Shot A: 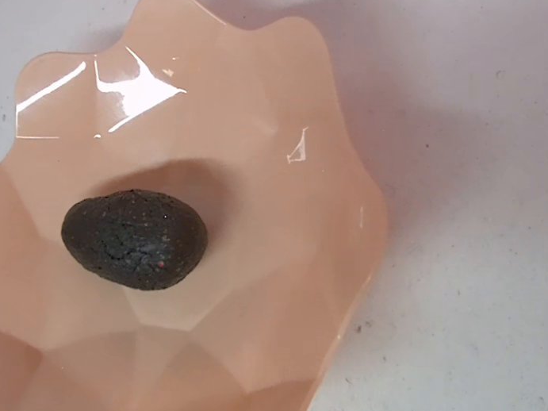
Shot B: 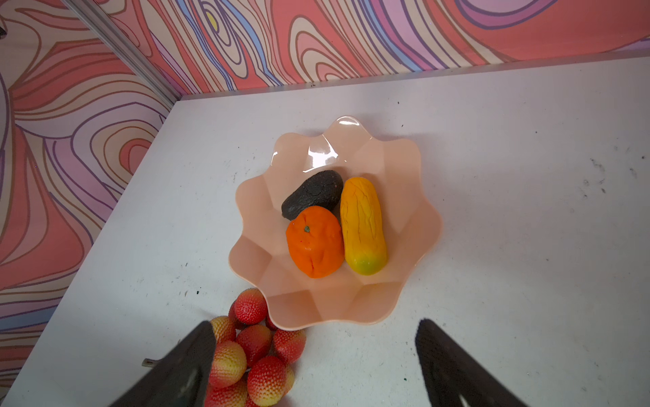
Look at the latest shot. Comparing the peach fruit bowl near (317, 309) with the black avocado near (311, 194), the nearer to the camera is the peach fruit bowl.
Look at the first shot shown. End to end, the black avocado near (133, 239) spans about 3 inches.
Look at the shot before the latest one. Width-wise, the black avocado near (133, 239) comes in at 2 inches.
